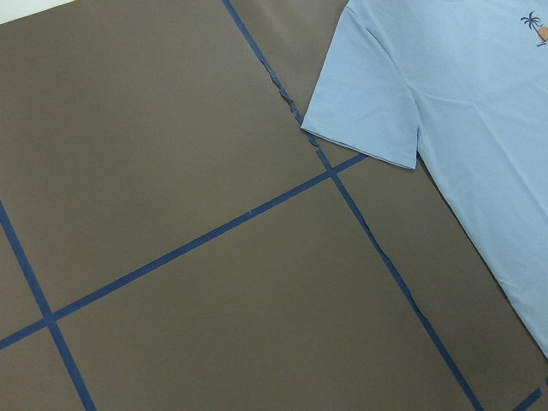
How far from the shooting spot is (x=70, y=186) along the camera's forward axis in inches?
19.77

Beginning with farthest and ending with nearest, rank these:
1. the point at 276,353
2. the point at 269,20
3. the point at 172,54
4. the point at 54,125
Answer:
the point at 269,20
the point at 172,54
the point at 54,125
the point at 276,353

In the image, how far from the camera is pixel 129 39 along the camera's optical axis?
1.875 feet

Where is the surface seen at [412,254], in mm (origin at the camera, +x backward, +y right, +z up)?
(-554, 191, -65)

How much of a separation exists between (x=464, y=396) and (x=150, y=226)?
459 millimetres

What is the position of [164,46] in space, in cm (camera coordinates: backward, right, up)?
(-57.8, -15.9, 23.4)

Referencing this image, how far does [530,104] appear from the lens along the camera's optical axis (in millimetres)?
661

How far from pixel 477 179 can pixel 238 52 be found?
1.339 feet

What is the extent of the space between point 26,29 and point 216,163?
32.5 cm

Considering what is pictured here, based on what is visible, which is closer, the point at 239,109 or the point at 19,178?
the point at 19,178

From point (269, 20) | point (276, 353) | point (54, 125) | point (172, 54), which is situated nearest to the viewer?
point (276, 353)

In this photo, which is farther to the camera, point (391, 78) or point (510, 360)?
point (391, 78)

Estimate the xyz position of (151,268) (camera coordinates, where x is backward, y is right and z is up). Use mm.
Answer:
(-492, -151, -75)

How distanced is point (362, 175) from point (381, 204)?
0.159ft

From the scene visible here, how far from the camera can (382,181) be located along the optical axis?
57.7 centimetres

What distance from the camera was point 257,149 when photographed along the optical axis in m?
0.558

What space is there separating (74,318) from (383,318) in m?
0.379

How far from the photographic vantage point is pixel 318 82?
23.81 inches

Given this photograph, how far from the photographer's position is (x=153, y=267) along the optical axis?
49.2cm

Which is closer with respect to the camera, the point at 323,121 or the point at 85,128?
the point at 85,128

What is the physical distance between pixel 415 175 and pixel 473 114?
15.7 centimetres

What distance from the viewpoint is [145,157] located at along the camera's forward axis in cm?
52.8

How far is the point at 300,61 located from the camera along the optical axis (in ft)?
2.003
